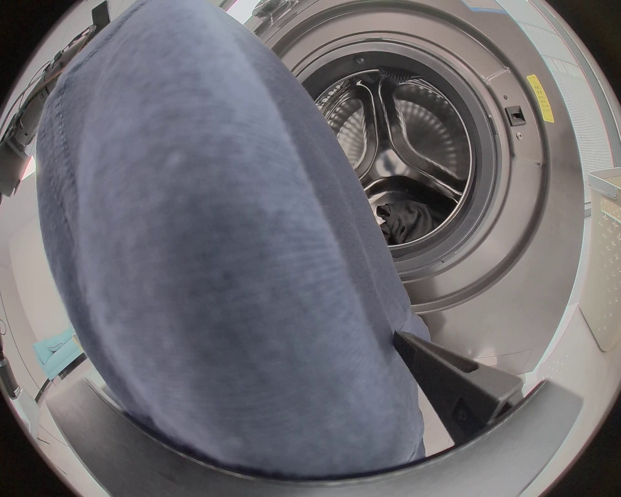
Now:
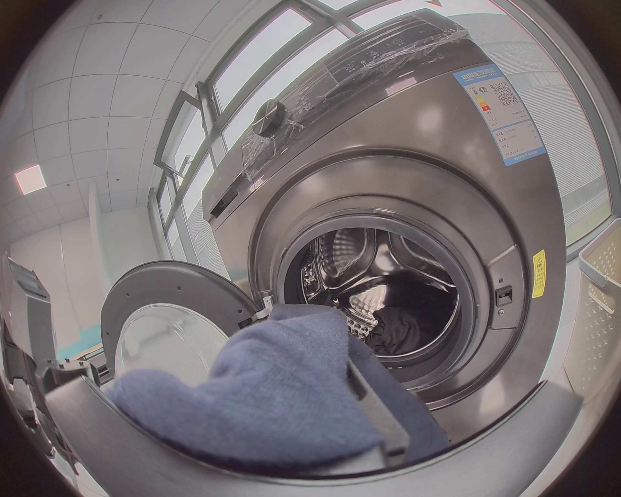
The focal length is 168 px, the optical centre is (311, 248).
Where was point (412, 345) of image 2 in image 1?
[424, 232]
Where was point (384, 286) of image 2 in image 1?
[386, 194]
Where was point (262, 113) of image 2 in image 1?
[262, 2]
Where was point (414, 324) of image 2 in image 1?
[424, 210]
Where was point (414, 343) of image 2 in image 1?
[426, 230]
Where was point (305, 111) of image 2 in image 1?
out of view
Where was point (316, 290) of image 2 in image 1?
hidden
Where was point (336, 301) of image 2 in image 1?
hidden
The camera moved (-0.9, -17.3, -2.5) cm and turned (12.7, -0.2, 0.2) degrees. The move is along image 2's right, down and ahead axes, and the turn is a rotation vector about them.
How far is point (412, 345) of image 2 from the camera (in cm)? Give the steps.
Same point in image 1: (424, 232)
Lens distortion: too large to triangulate
Depth by eye ≈ 28.5 cm
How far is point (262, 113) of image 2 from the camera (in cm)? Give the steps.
Same point in image 1: (262, 2)
Lens distortion: too large to triangulate
Depth by eye ≈ 20.3 cm
